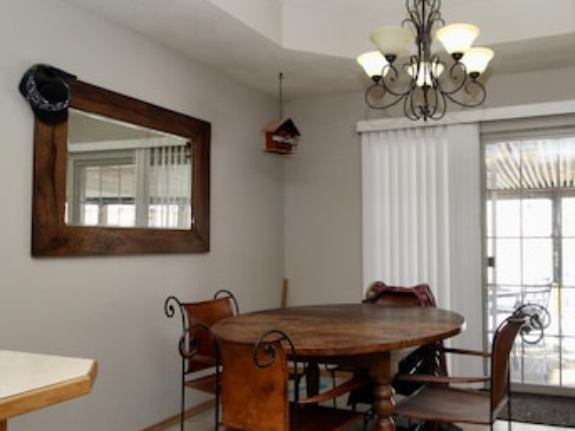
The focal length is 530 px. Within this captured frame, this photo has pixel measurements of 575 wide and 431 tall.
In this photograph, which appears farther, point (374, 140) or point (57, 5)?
point (374, 140)

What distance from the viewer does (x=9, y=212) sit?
9.18 ft

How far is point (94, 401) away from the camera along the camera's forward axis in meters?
3.10

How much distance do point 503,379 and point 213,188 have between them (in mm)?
2556

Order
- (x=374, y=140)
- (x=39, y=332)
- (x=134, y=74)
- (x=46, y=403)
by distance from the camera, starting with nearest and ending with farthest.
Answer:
(x=46, y=403) < (x=39, y=332) < (x=134, y=74) < (x=374, y=140)

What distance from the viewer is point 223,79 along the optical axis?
4.18 metres

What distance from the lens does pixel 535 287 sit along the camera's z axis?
3762 millimetres

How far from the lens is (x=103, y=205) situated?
126 inches

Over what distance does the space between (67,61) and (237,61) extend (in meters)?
1.17

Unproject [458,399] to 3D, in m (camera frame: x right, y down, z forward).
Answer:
(0.80, 0.86, 2.32)

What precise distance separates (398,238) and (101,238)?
220 cm

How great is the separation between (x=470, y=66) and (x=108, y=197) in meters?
2.12

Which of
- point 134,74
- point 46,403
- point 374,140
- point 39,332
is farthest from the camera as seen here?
point 374,140

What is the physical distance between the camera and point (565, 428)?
2.99m

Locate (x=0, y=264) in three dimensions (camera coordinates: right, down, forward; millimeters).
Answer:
(-1304, 233, 2752)

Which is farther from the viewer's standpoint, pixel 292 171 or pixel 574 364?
pixel 292 171

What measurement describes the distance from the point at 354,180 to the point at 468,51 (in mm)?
2202

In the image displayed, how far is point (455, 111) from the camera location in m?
3.98

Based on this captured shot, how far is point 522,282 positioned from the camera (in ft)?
12.5

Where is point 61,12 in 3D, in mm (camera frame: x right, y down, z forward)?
(-1141, -1054, 3048)

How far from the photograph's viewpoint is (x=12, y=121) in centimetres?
283

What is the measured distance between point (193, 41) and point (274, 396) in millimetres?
2465

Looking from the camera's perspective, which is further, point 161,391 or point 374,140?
point 374,140
